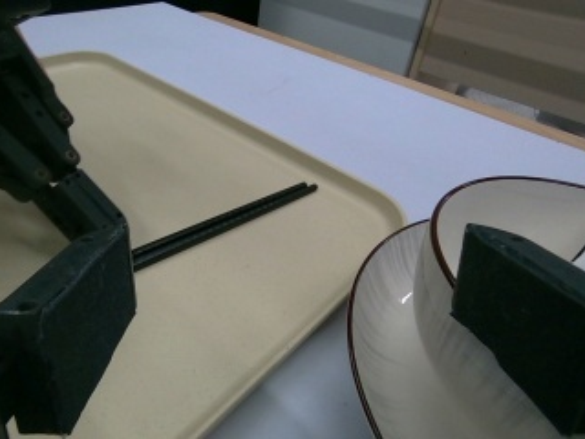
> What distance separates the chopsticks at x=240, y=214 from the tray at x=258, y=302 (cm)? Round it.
~6 centimetres.
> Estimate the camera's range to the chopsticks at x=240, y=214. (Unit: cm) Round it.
~23 centimetres.
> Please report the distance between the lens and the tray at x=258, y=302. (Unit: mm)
~185 millimetres.
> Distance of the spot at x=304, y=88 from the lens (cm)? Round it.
~41 centimetres.
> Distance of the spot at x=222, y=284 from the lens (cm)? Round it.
~19 centimetres.
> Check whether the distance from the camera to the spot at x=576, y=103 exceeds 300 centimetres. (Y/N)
N.
